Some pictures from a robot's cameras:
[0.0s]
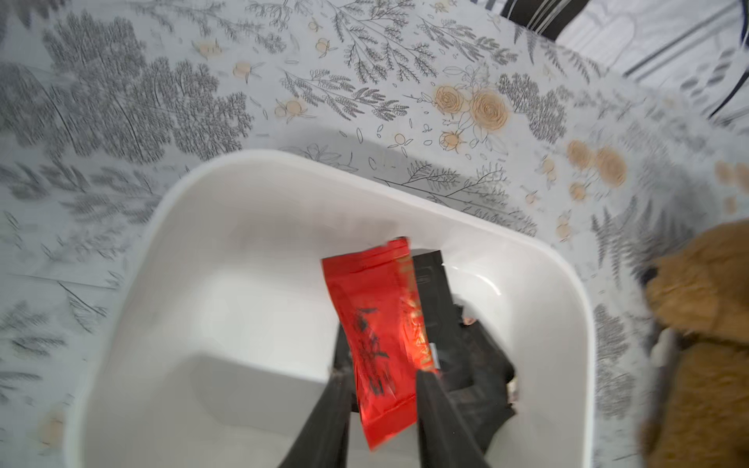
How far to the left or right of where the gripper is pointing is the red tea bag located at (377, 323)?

0.1 centimetres left

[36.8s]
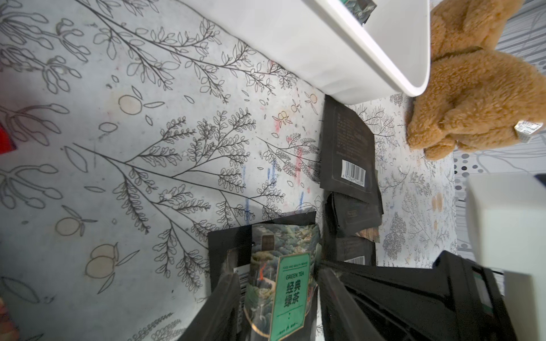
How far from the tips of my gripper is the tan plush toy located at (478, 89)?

35.1 centimetres

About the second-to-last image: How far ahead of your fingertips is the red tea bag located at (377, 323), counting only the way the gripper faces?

5.6 centimetres

